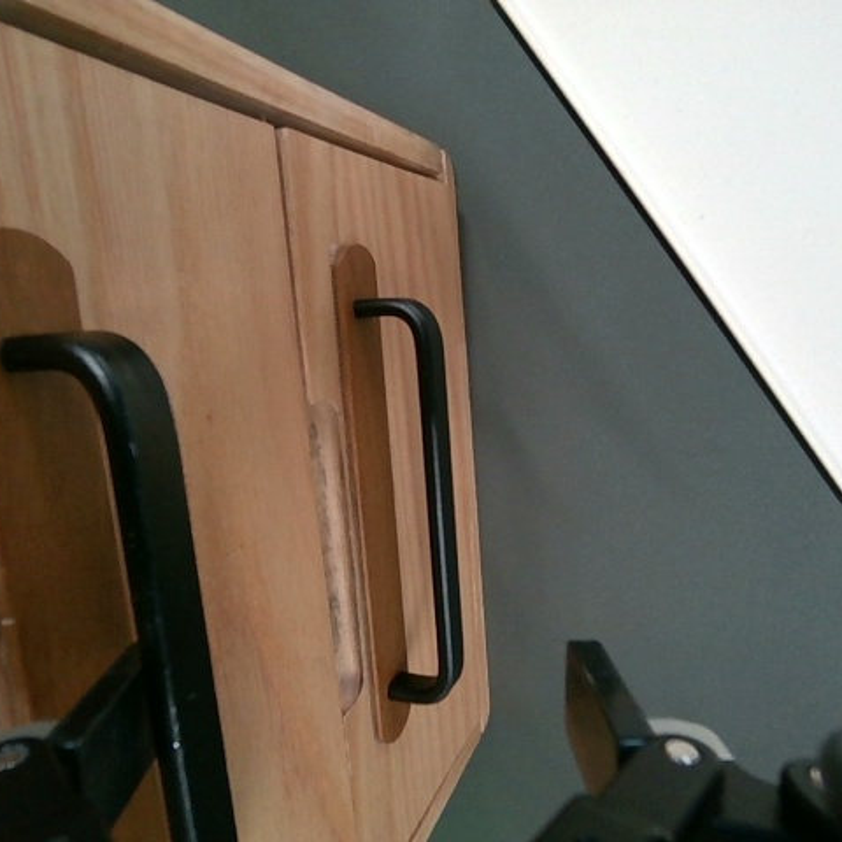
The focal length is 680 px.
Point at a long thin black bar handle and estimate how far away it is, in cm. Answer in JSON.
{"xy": [116, 372], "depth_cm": 12.3}
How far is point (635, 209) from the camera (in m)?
0.336
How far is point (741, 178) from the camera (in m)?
0.312
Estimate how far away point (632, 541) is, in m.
0.368
